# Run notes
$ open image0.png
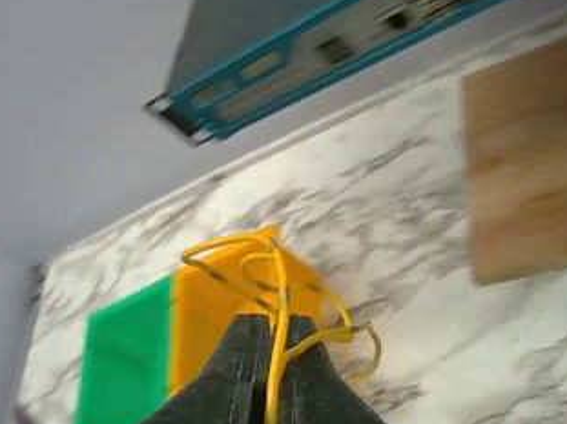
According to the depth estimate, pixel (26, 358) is 36.4 in from the camera.
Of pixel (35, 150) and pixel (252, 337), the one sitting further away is pixel (35, 150).
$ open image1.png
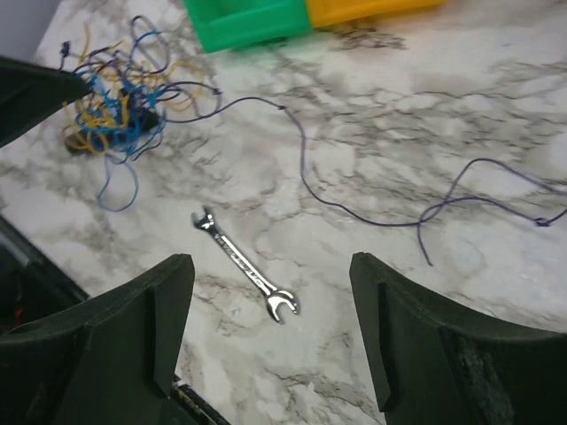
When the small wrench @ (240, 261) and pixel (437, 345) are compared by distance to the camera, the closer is pixel (437, 345).
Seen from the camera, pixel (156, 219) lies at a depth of 15.3 in.
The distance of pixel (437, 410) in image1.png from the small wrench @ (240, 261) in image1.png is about 10.9 in.
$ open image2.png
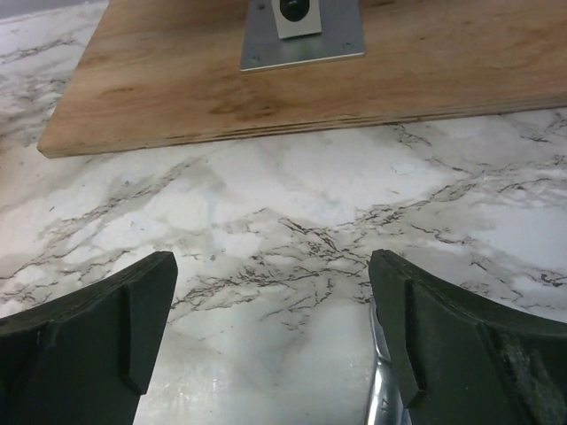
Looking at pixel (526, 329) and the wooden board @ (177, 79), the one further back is the wooden board @ (177, 79).
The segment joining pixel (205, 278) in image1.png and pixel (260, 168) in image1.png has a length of 4.9 in.
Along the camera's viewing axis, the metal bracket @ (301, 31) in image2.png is 10.9 in out.
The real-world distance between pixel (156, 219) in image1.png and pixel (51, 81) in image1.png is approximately 6.7 in.
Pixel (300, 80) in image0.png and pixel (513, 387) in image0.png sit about 11.1 in from each other.
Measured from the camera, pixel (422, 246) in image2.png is 7.8 in away.
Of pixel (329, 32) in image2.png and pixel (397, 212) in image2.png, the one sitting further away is pixel (329, 32) in image2.png.
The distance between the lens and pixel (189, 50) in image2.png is 12.3 in.
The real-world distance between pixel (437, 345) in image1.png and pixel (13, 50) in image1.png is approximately 29.8 in.
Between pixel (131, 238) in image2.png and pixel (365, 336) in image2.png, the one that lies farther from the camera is pixel (131, 238) in image2.png.
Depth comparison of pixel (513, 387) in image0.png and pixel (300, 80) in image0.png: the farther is pixel (513, 387) in image0.png.
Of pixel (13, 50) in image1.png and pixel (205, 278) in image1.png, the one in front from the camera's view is pixel (205, 278) in image1.png.
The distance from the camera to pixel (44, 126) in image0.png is 32.7 in.
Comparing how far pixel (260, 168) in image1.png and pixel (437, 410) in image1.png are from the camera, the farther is pixel (260, 168) in image1.png.
